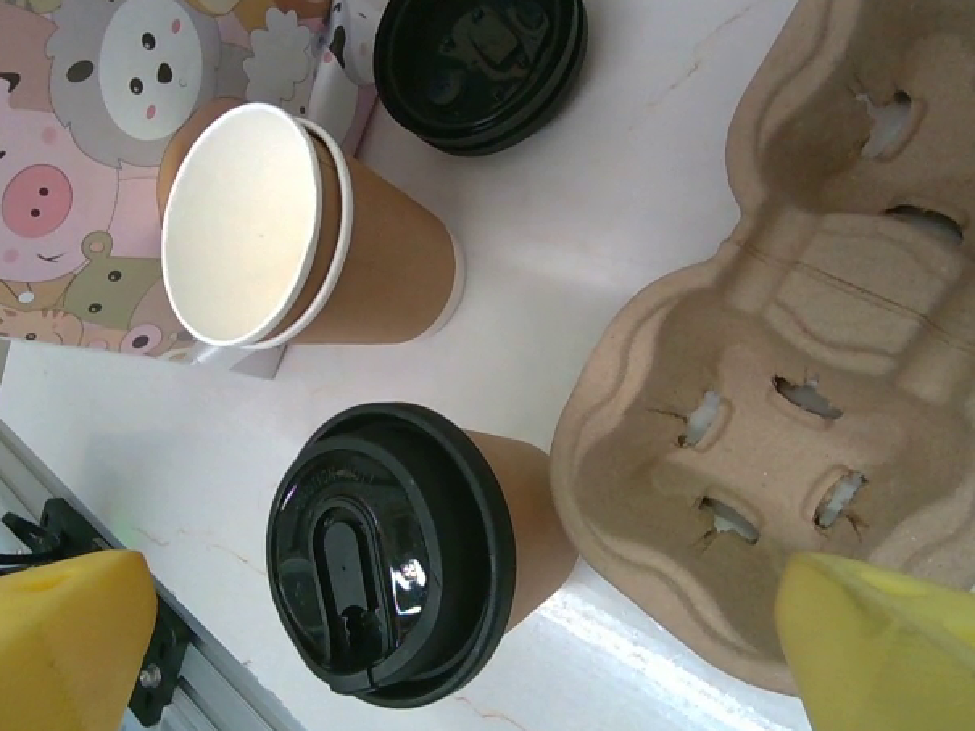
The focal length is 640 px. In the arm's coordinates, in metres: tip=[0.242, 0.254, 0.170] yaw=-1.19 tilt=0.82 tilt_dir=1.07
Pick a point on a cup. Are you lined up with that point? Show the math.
Cup: at (289, 245)
Spot straight below the gripper: (702, 507)
Error right in the picture ~ -0.106 m
Error up in the picture ~ 0.085 m
Picture right, in the arm's axes = (cos(yaw), sin(yaw)) = (cos(-1.19), sin(-1.19)) = (0.372, -0.928)
Picture up, in the arm's axes = (-sin(yaw), cos(yaw)) = (0.928, 0.372)
Move = error right * picture right + error up * picture up = -0.106 * (0.372, -0.928) + 0.085 * (0.928, 0.372) = (0.039, 0.130) m
Target = tip + move = (0.242, 0.254) + (0.039, 0.130) = (0.281, 0.384) m
Distance to move = sqrt(0.039**2 + 0.130**2) = 0.136 m
Lined up (within 0.02 m)? 0.136 >= 0.02, so no
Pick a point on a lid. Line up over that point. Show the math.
Lid: at (392, 553)
Spot straight below the gripper: (702, 507)
Error right in the picture ~ -0.060 m
Error up in the picture ~ -0.008 m
Picture right, in the arm's axes = (cos(yaw), sin(yaw)) = (cos(-1.19), sin(-1.19)) = (0.372, -0.928)
Picture up, in the arm's axes = (-sin(yaw), cos(yaw)) = (0.928, 0.372)
Move = error right * picture right + error up * picture up = -0.060 * (0.372, -0.928) + (-0.008) * (0.928, 0.372) = (-0.030, 0.053) m
Target = tip + move = (0.242, 0.254) + (-0.030, 0.053) = (0.212, 0.307) m
Distance to move = sqrt((-0.030)**2 + 0.053**2) = 0.061 m
Lined up before moving (within 0.02 m)? 0.061 >= 0.02, so no
